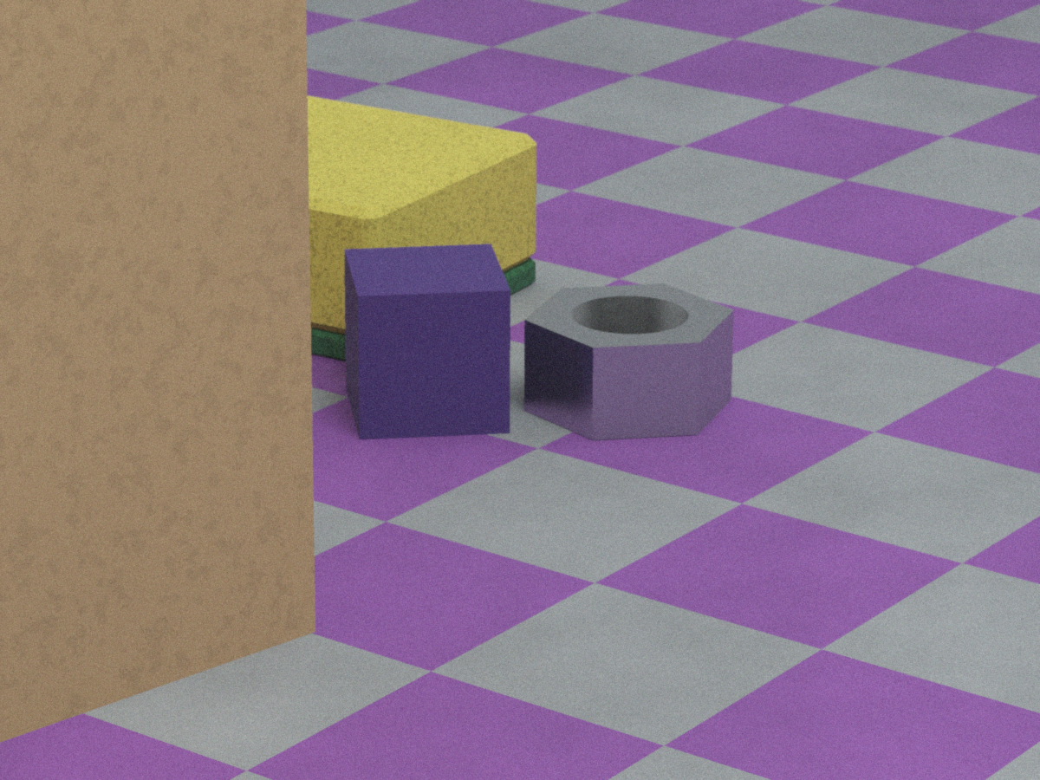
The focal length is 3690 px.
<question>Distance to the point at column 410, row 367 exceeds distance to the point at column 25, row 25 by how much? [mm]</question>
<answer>166</answer>
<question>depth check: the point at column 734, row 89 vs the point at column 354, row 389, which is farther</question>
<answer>point at column 734, row 89</answer>
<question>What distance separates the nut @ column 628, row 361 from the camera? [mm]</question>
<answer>752</answer>
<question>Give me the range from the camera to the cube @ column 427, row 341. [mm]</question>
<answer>751</answer>
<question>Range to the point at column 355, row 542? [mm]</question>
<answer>705</answer>
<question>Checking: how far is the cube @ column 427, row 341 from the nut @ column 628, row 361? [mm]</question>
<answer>41</answer>
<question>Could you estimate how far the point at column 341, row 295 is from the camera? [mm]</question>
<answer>795</answer>
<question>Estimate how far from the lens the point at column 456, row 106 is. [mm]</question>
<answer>994</answer>
